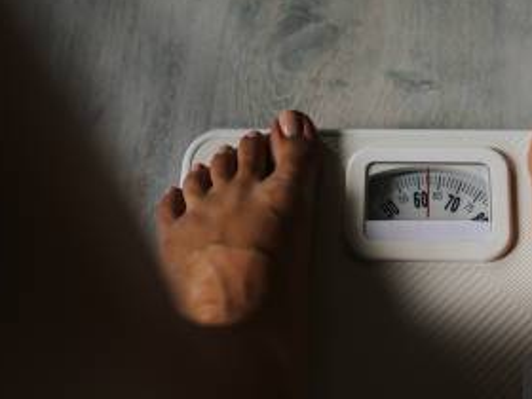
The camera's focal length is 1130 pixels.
(1) how long the scale dial at (428, 204) in real life
A rough figure will do. Don't use digits.
Solution: Four inches
(2) I want to know how far the white weighing scale at (420, 350) is from the camera. A rough figure will do. Don't use digits.
Solution: Twenty-four inches
(3) In this picture, how far from the camera is the scale dial at (428, 204)? A rough figure will do. Don't use digits.
Solution: Twenty-five inches
